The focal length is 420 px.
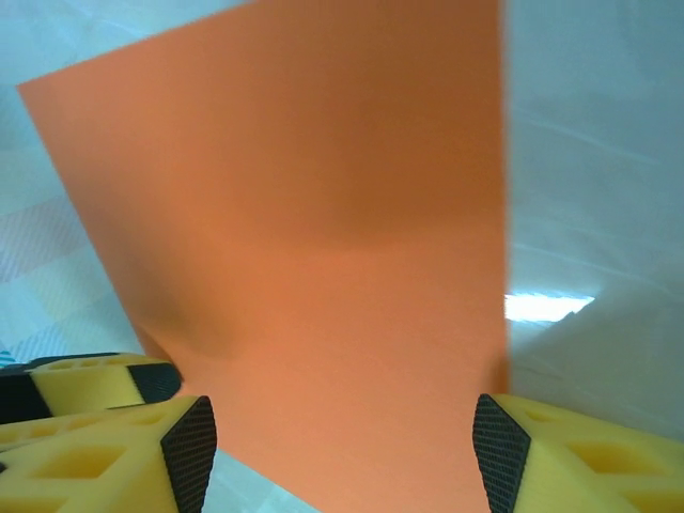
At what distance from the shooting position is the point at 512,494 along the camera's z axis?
0.246 ft

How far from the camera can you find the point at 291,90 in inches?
3.48

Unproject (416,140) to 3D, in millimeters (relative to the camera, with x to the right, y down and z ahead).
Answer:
(15, -22, 77)

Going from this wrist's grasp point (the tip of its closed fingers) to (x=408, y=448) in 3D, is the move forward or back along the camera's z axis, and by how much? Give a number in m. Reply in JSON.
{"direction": "forward", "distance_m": 0.031}

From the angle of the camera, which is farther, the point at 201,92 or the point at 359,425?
the point at 359,425

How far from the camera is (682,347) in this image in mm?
67

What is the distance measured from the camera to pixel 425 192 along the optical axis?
8.1 cm

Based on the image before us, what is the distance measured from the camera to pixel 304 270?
0.374 ft

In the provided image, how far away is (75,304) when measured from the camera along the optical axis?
0.27m

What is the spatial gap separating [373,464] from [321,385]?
3.3 cm

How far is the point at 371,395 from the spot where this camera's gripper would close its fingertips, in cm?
3.1

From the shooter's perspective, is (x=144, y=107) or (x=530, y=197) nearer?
(x=530, y=197)

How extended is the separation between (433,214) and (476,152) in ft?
0.05

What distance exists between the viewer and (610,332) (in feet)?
0.24

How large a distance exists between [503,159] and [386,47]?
0.092 feet

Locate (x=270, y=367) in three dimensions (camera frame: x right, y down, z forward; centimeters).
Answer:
(-2.4, 3.9, 15.0)

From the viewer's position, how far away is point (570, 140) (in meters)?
0.06

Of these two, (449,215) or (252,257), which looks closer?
(449,215)

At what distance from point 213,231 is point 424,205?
0.07 meters

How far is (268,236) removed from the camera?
4.56 inches

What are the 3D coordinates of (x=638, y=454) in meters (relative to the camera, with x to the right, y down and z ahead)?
(0.047, 0.031, 0.065)

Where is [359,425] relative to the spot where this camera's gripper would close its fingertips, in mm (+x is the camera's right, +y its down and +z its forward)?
(6, 18, 40)

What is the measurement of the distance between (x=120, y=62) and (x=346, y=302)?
0.309 feet

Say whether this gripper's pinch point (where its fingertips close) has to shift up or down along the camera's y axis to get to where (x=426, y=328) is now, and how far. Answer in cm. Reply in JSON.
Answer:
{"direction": "up", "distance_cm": 1.9}

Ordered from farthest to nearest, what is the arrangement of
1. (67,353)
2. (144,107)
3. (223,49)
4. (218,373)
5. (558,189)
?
(67,353), (218,373), (144,107), (223,49), (558,189)

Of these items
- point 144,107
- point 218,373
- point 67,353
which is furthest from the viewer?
point 67,353

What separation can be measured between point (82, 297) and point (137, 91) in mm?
172
